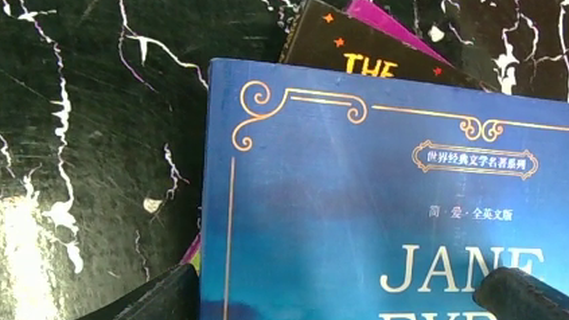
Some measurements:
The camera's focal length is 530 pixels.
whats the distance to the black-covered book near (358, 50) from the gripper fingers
7.8 cm
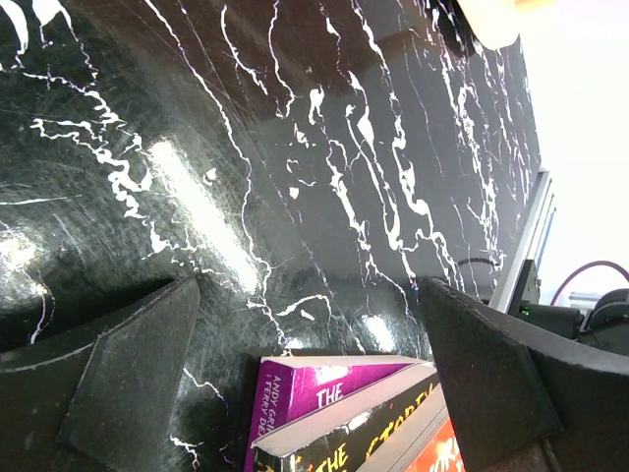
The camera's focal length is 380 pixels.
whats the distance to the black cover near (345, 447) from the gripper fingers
7.0 cm
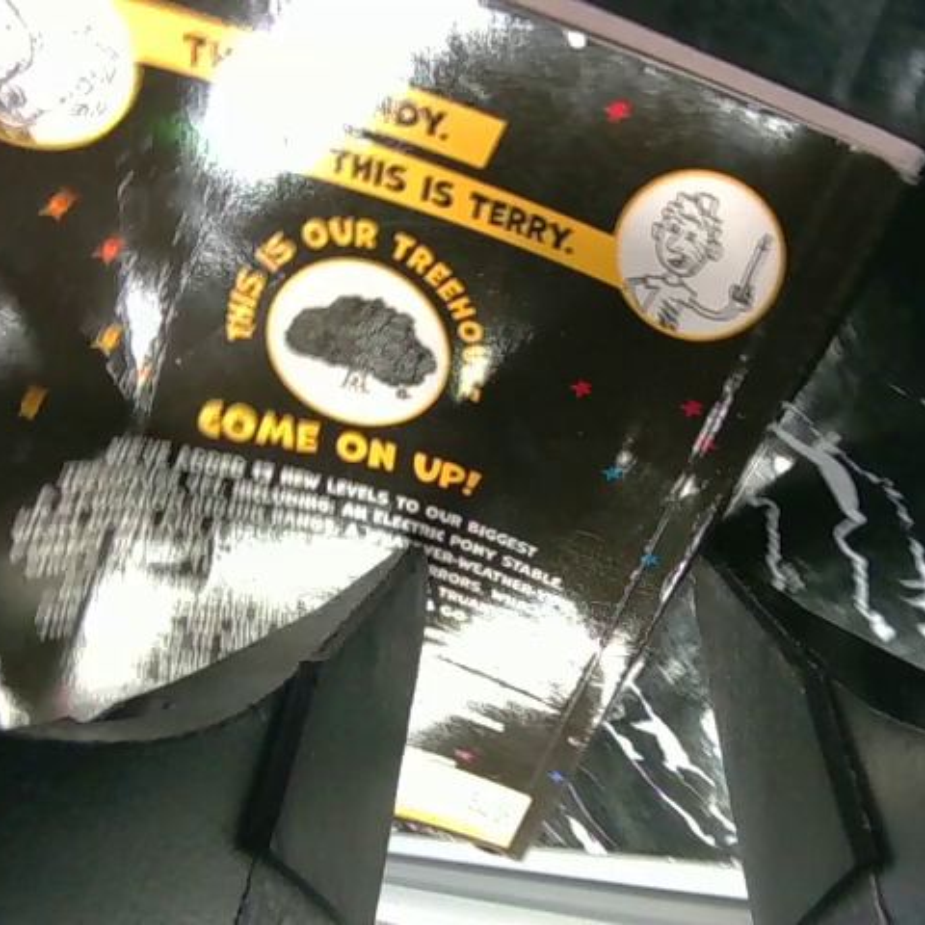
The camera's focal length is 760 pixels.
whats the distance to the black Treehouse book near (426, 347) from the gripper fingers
5.3 cm
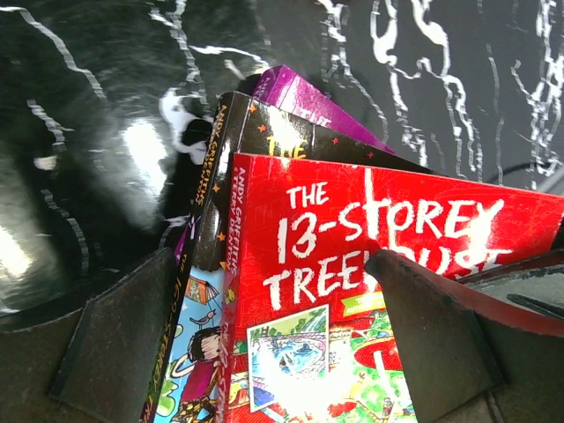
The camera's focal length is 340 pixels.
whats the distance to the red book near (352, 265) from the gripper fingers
3.2 cm
